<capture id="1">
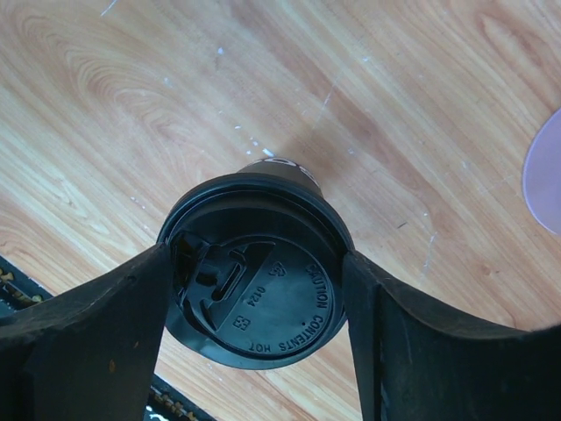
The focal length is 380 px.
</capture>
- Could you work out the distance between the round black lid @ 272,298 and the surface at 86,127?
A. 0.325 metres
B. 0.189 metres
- B
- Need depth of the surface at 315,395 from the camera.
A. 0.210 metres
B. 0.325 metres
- B
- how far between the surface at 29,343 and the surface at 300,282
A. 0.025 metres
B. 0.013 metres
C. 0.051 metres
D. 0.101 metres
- D
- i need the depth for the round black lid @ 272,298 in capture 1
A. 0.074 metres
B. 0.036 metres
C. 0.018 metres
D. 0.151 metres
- D
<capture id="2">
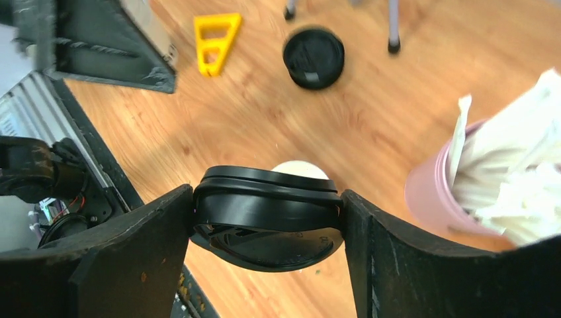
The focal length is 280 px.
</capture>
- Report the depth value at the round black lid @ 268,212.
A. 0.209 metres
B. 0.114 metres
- B
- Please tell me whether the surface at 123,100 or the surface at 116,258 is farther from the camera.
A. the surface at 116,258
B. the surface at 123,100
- B
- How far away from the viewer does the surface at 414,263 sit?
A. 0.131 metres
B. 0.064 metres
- B
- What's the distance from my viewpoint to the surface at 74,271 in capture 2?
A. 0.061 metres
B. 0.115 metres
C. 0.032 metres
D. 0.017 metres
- A
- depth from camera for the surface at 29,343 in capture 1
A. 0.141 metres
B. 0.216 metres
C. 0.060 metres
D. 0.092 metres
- C
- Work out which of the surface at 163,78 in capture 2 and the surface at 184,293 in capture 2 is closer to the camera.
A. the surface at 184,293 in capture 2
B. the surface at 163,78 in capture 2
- B
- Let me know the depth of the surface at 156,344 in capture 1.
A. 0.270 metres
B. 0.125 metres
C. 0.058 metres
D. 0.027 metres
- B
